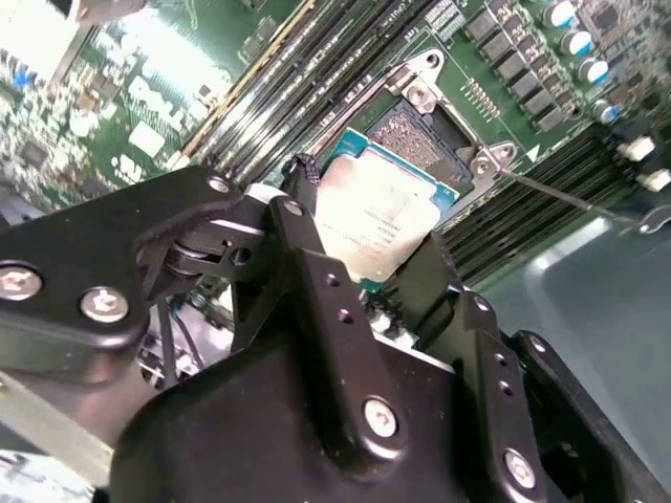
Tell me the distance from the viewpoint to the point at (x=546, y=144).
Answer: 19.2 cm from the camera.
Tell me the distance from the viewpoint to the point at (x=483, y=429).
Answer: 7.5 cm from the camera.
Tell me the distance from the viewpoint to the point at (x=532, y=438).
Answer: 7.8 cm from the camera.
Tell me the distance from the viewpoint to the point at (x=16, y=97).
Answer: 18.4 cm from the camera.
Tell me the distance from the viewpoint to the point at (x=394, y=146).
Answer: 19.1 cm from the camera.
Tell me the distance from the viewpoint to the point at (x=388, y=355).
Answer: 8.9 cm from the camera.
